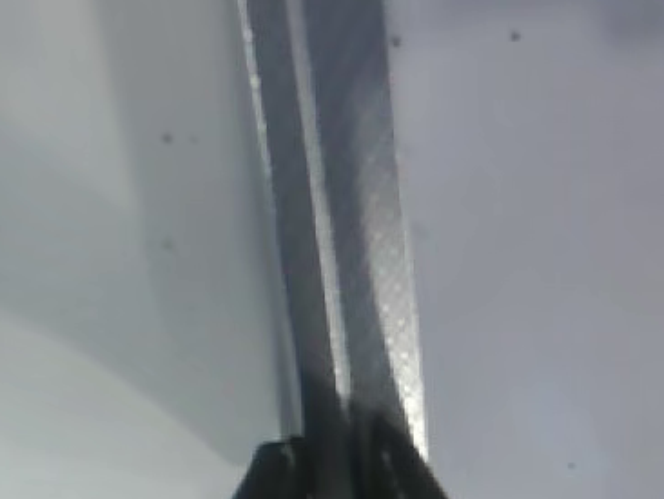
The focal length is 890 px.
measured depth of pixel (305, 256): 11.7 centimetres
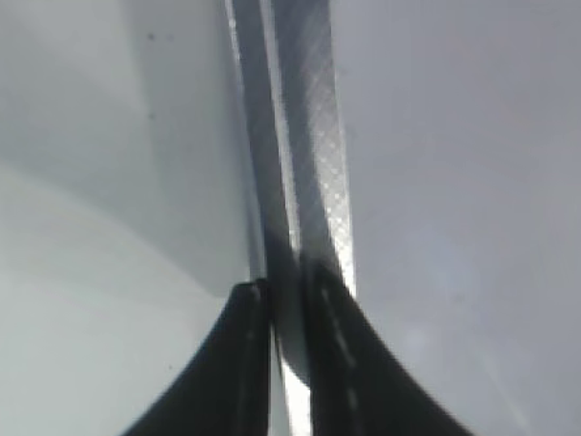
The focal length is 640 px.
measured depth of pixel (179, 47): 11.1 centimetres
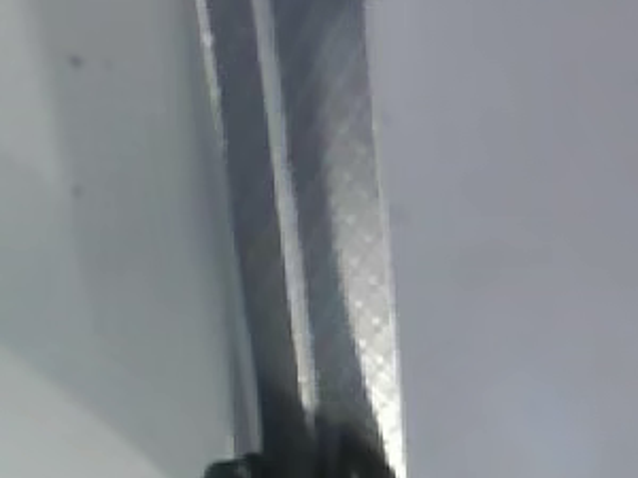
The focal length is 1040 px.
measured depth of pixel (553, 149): 12.2 centimetres
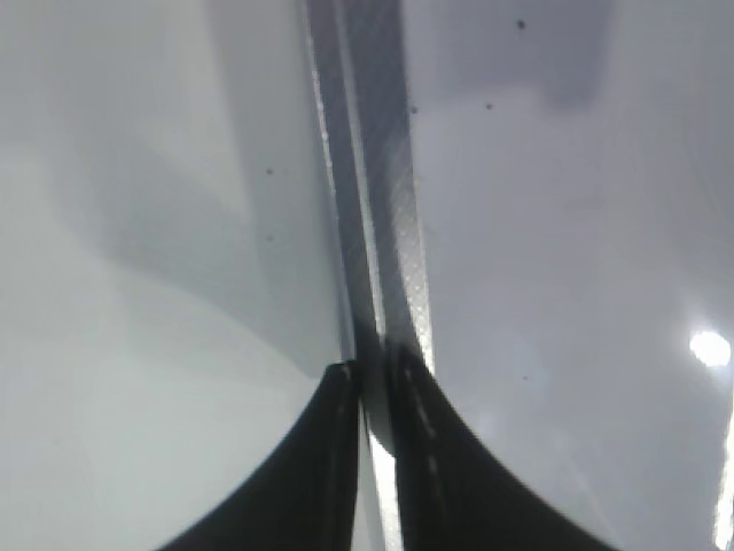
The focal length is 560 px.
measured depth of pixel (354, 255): 12.1 centimetres
